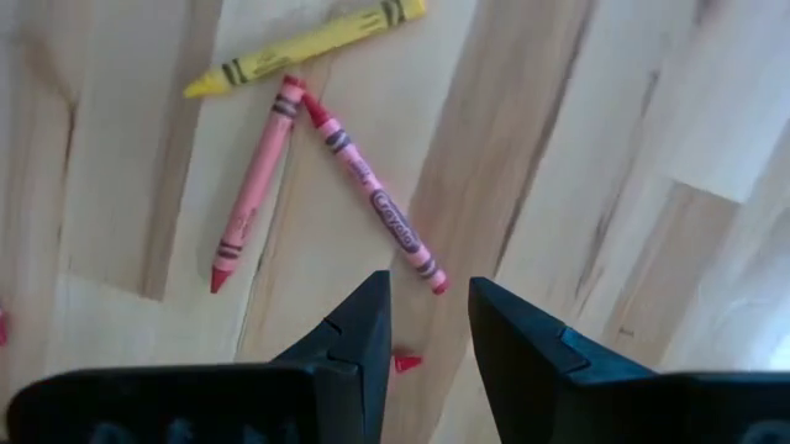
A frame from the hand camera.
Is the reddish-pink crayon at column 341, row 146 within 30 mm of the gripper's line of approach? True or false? false
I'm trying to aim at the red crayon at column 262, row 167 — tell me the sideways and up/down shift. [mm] 64 left, then 22 up
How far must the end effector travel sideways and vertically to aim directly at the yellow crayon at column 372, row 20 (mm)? 21 left, then 74 up
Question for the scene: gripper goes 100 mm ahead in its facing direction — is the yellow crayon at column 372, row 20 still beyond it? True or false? false
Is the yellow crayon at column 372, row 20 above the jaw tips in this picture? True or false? true
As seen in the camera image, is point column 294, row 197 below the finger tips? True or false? false
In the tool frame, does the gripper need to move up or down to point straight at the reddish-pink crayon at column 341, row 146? up
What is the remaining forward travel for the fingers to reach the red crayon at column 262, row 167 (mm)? 56
